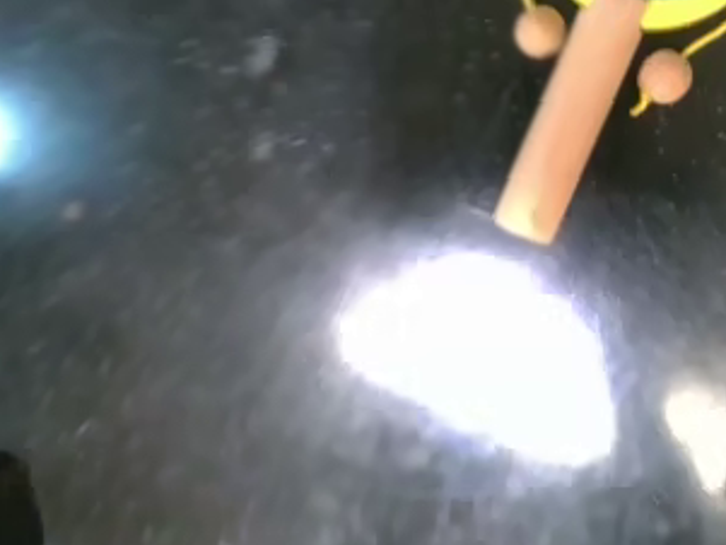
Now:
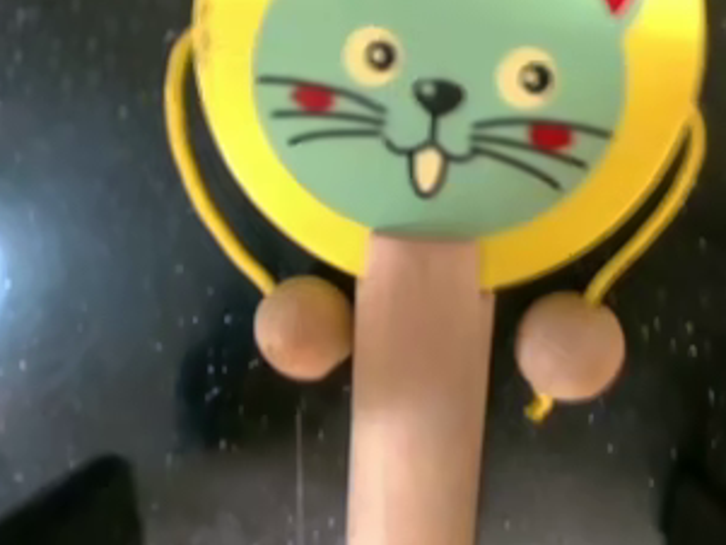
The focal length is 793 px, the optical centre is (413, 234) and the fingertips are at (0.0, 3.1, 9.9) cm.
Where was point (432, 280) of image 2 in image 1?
[621, 12]
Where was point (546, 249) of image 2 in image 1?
[674, 16]
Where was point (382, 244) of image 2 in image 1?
out of view
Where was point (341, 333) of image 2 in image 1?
[559, 37]
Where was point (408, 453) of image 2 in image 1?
[580, 89]
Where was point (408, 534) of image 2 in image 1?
[568, 120]
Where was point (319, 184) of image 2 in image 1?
out of view
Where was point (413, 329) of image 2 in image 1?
[604, 30]
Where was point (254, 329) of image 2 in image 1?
[513, 28]
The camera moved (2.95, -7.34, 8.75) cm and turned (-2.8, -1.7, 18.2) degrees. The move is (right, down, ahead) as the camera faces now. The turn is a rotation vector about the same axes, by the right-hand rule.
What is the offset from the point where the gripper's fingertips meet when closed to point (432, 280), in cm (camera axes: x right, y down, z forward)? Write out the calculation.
Same point in image 1: (621, 12)
Lens distortion: small
With the camera's turn undone = (621, 12) rotated by (2.8, 1.7, -18.2) degrees = (562, -91)
Disparity in y = -91 - 280 = -371 px
Pixels from centre = -91 - 234 = -325 px
Depth = (focal length * move down - pixels from centre * move ahead) / disparity = (793 * (-7.34) - (-325) * 8.75) / (-371) = (-5820.62 - (-2843.75)) / (-371) = -2976.87 / (-371) = 8.0 cm
Right of the camera = (x - centre x) * depth / focal length = (432 - 413) * 8.0 / 793 = 0.2 cm
Down from the camera = (y - centre y) * depth / focal length = (280 - 234) * 8.0 / 793 = 0.5 cm
Offset = (right, down, depth) - fingertips = (0.2, 0.5, 8.0) - (0.0, 3.1, 9.9) = (0.2, -2.6, -1.9) cm
Would closing now pinch that exact spot? no
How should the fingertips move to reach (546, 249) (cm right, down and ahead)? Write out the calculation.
Same point in image 1: (674, 16)
Lens distortion: small
With the camera's turn undone = (674, 16) rotated by (2.8, 1.7, -18.2) degrees = (615, -105)
Disparity in y = -105 - 249 = -354 px
Pixels from centre = -105 - 234 = -339 px
Depth = (focal length * move down - pixels from centre * move ahead) / disparity = (793 * (-7.34) - (-339) * 8.75) / (-354) = (-5820.62 - (-2966.25)) / (-354) = -2854.37 / (-354) = 8.1 cm
Right of the camera = (x - centre x) * depth / focal length = (546 - 413) * 8.1 / 793 = 1.4 cm
Down from the camera = (y - centre y) * depth / focal length = (249 - 234) * 8.1 / 793 = 0.2 cm
Offset = (right, down, depth) - fingertips = (1.4, 0.2, 8.1) - (0.0, 3.1, 9.9) = (1.4, -2.9, -1.8) cm
Would closing now pinch that exact spot? no
